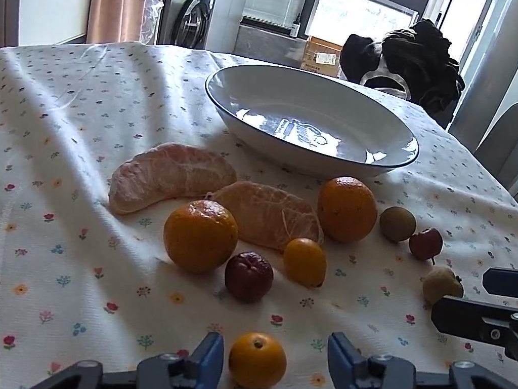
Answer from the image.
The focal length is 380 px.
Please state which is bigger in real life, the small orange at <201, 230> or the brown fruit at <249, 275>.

The small orange.

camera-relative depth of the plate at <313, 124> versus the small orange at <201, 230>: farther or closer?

Farther.

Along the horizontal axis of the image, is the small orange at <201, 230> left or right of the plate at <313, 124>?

Left.

